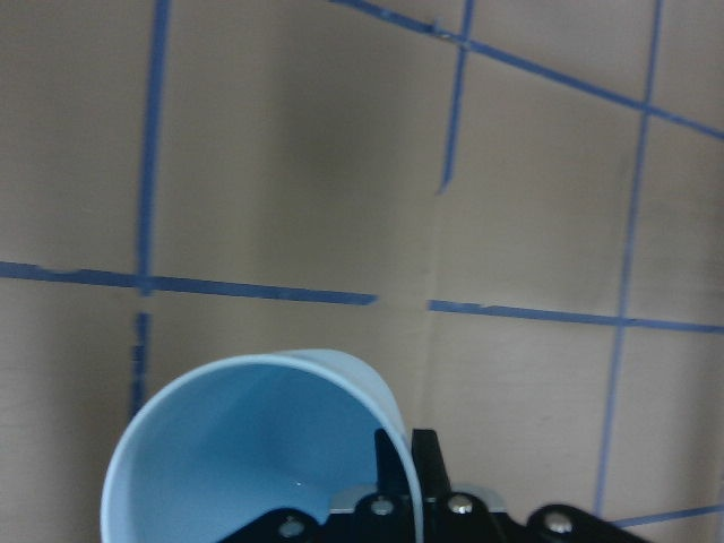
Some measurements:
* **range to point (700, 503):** 61.8 cm
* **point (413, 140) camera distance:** 43.3 cm
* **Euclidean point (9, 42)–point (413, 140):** 28.6 cm
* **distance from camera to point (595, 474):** 54.9 cm
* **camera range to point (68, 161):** 34.5 cm
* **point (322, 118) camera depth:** 40.3 cm
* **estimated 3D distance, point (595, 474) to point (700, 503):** 18.2 cm
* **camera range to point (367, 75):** 41.3 cm
